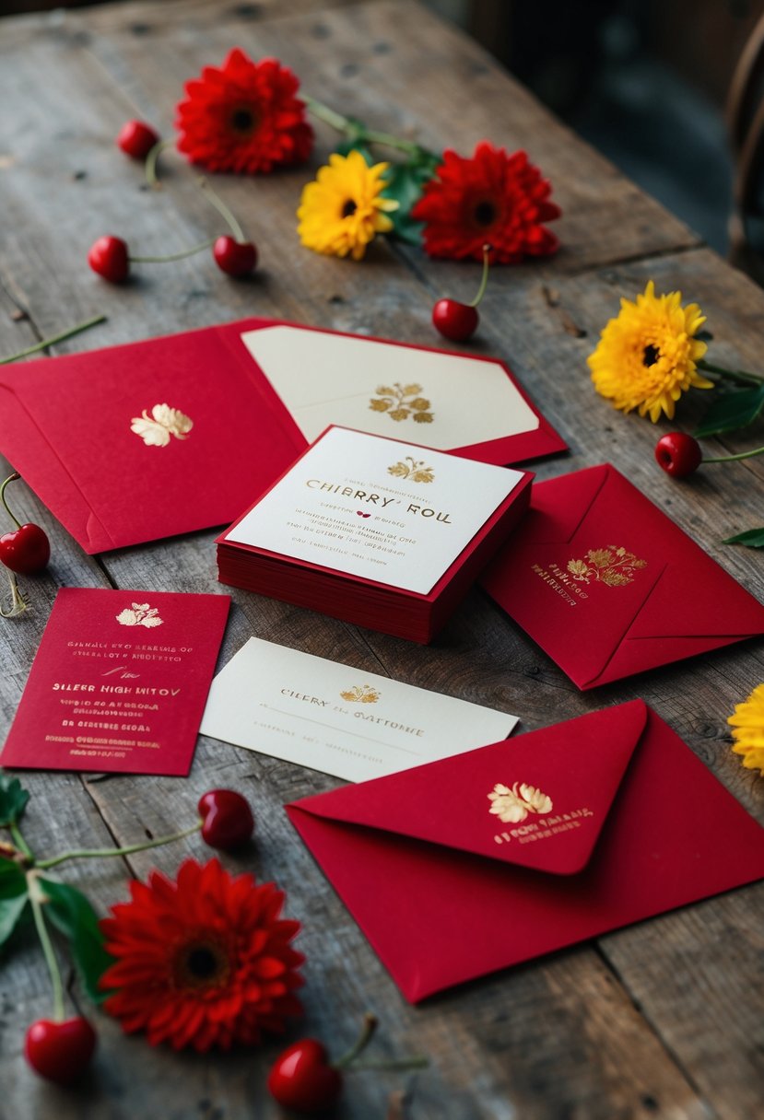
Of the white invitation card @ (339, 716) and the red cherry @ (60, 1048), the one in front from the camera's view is the red cherry.
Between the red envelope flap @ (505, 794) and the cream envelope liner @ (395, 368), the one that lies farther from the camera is the cream envelope liner.
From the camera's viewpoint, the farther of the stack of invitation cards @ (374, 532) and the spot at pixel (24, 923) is the stack of invitation cards @ (374, 532).
